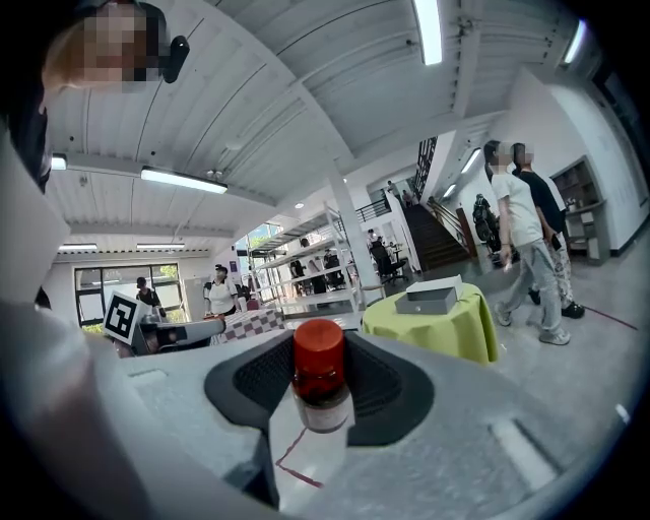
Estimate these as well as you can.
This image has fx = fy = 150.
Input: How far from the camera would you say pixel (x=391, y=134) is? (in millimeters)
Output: 1991 millimeters
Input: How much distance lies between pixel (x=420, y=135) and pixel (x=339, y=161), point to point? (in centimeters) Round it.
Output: 144 centimeters
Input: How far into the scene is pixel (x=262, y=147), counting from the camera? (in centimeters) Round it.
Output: 180 centimeters
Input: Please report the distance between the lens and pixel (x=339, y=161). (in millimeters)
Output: 2482 millimeters
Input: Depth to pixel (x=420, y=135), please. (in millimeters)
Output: 1817 millimeters
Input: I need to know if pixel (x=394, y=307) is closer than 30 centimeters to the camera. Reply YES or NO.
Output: NO
